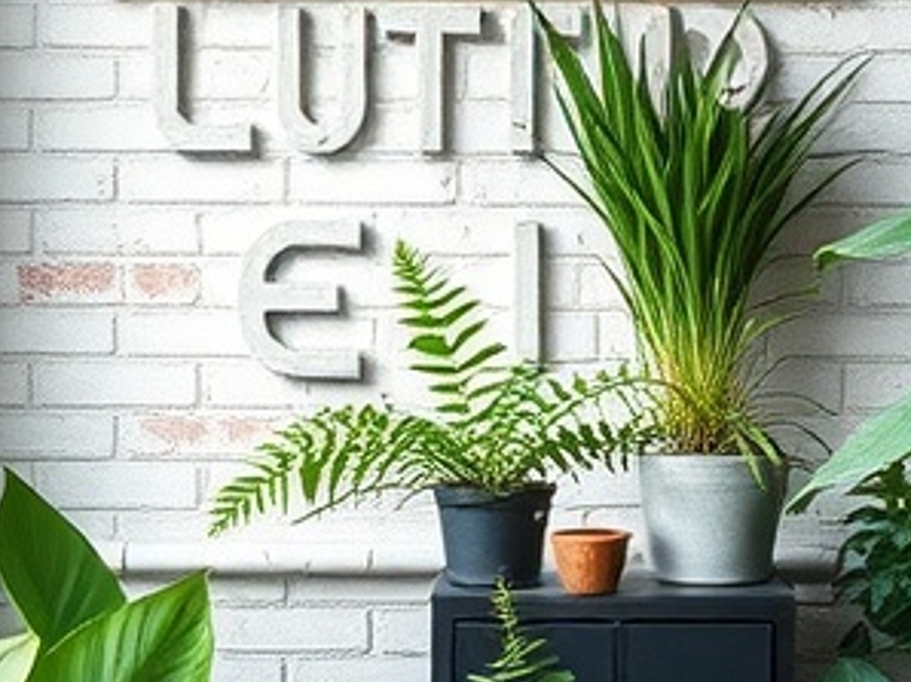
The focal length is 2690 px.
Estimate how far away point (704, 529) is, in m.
3.416
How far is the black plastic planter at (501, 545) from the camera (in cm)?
337.9
